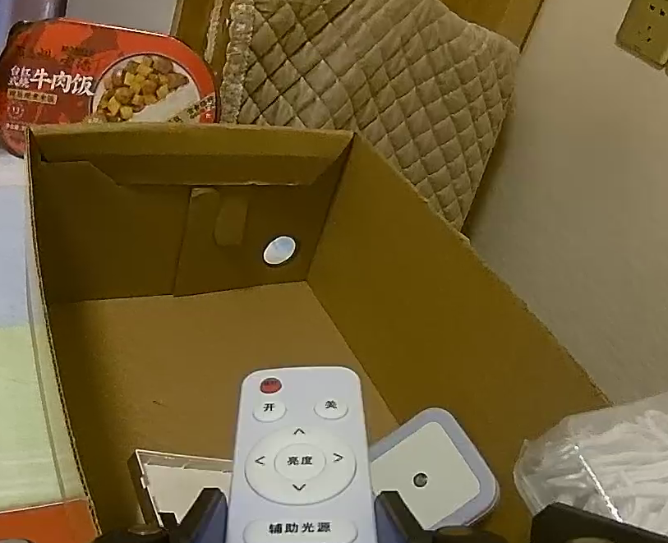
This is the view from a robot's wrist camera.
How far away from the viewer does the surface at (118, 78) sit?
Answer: 489 mm.
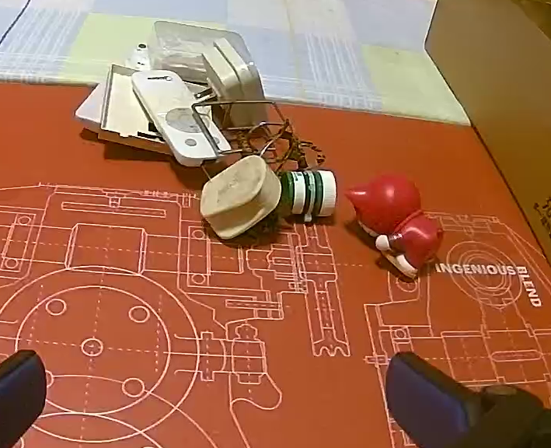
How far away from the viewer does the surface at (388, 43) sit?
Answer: 632 mm.
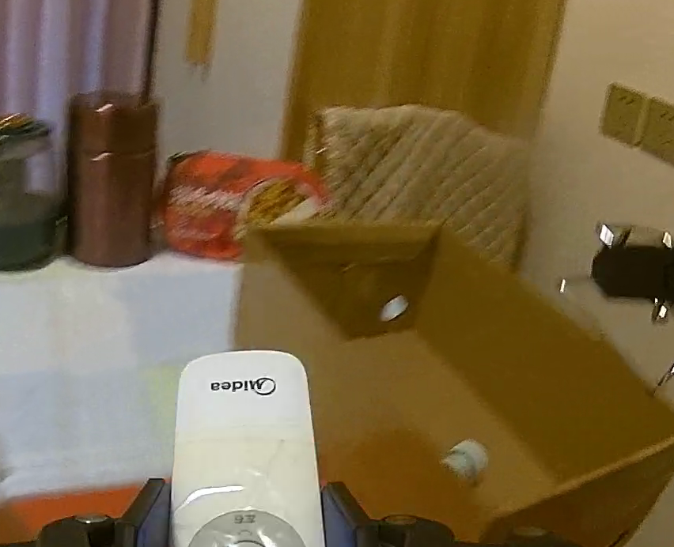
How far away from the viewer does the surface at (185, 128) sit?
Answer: 1201 mm.
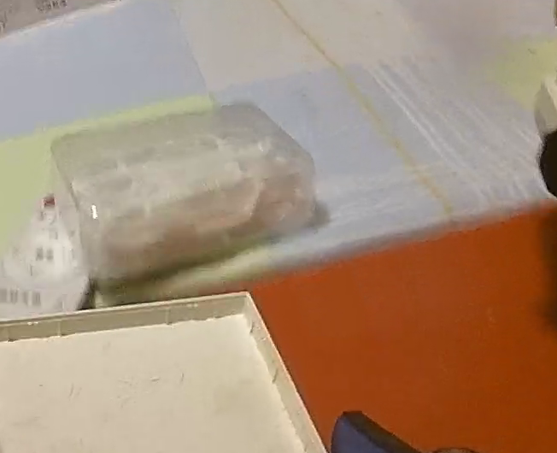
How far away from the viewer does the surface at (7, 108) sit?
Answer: 337 mm.
